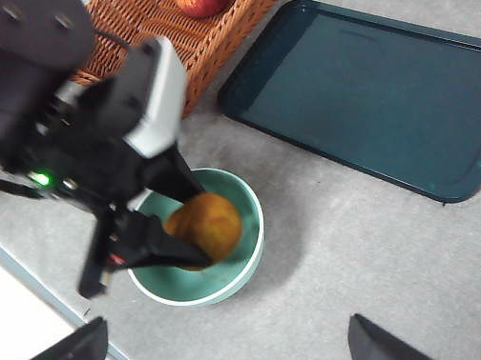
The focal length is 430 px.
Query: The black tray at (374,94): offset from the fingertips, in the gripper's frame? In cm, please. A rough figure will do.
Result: 14 to the right, 4 up, 32 forward
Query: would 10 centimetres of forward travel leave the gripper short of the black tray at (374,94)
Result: yep
